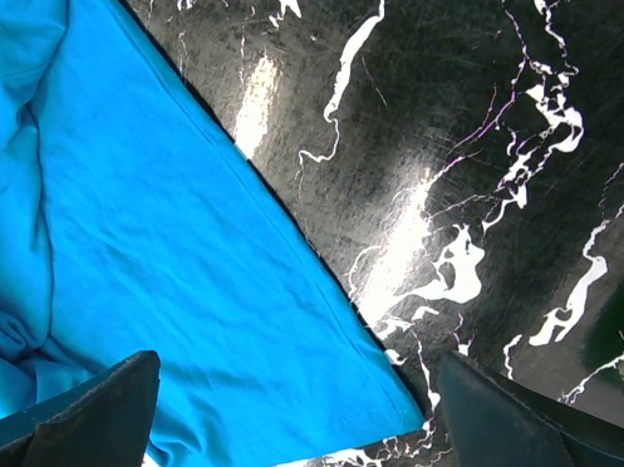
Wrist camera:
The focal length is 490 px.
> If the teal-blue t-shirt at (148, 280) slid sideways at a constant speed, which way, left or right, would get it out of the photo sooner?
left
> Of the two sideways gaps around the teal-blue t-shirt at (148, 280), is the gap to the left border the smaller one?
yes
